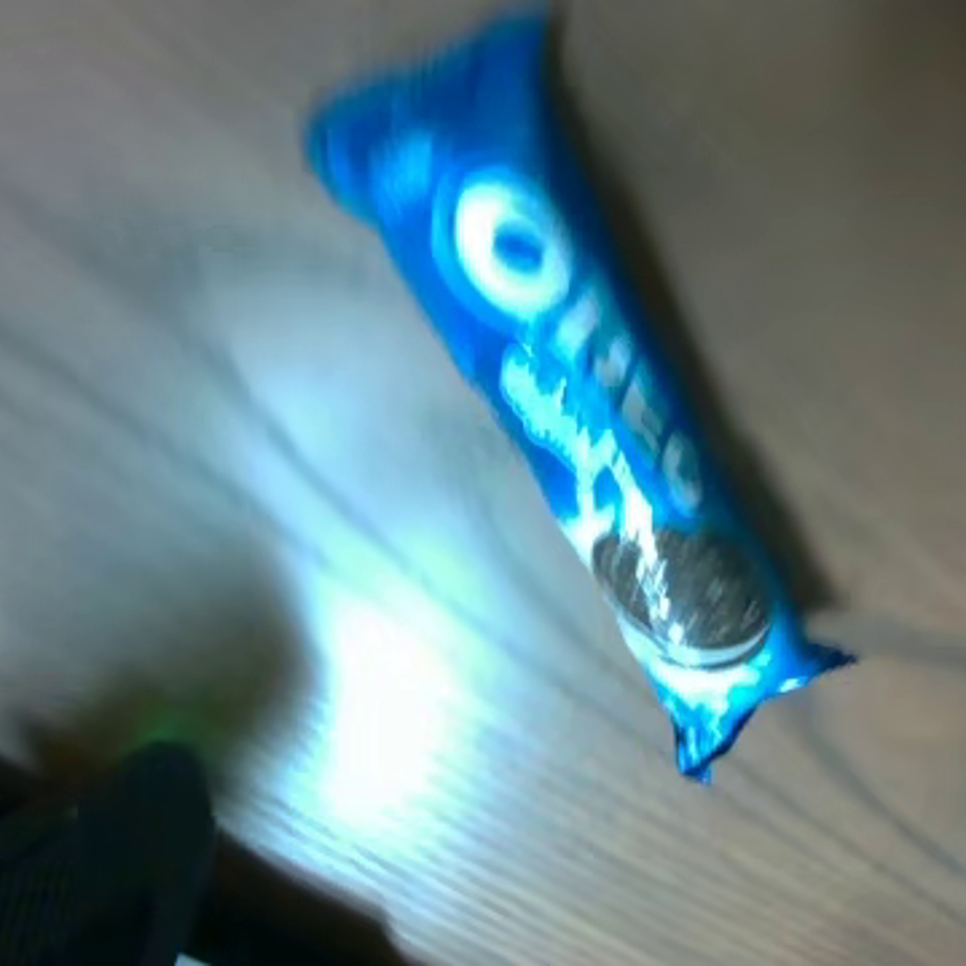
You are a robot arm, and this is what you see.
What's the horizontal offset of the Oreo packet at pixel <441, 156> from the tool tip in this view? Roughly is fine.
Estimate: 3 centimeters left.
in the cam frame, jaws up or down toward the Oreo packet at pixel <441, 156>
Looks like up.
